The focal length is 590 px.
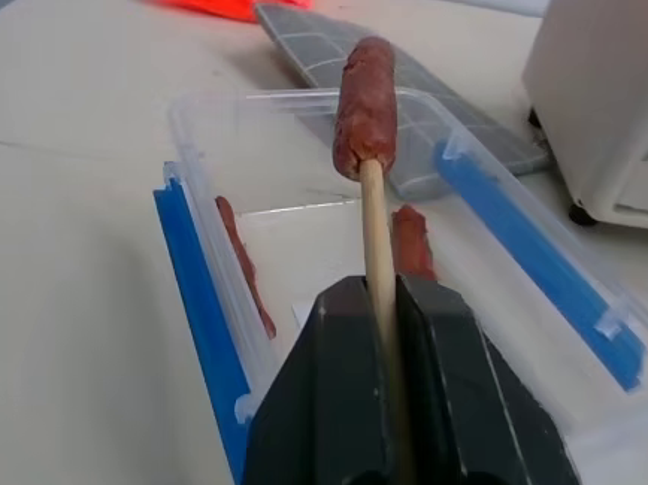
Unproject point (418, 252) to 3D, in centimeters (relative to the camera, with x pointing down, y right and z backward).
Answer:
(0.4, 3.1, -19.3)

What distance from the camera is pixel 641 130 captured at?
0.274 meters

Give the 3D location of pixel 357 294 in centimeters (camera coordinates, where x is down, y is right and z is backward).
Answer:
(0.7, 0.5, -8.3)

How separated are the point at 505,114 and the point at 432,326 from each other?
1.277 feet

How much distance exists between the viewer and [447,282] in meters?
0.262

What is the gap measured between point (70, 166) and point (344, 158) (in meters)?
0.233

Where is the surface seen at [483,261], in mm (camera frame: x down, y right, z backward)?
(9, 74, -272)

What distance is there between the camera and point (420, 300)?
0.260ft

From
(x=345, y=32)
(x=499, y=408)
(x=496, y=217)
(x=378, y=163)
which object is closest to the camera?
(x=499, y=408)

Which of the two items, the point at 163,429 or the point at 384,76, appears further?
the point at 163,429

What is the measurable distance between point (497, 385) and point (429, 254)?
13.3 centimetres

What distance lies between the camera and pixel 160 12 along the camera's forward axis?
510 mm

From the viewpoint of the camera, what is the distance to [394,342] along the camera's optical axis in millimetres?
82

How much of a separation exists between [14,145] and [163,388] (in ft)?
0.643

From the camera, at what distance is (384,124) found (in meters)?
0.130

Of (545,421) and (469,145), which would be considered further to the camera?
(469,145)

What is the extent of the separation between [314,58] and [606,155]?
0.203 m

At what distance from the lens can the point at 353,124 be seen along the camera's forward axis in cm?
12.9

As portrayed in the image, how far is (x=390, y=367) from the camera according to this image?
7.9cm

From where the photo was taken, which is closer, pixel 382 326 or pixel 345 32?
pixel 382 326

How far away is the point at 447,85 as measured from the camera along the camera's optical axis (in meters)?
0.421

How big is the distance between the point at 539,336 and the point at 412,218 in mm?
79

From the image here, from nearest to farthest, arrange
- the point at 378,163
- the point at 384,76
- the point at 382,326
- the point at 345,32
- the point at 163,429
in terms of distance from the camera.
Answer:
the point at 382,326 → the point at 378,163 → the point at 384,76 → the point at 163,429 → the point at 345,32
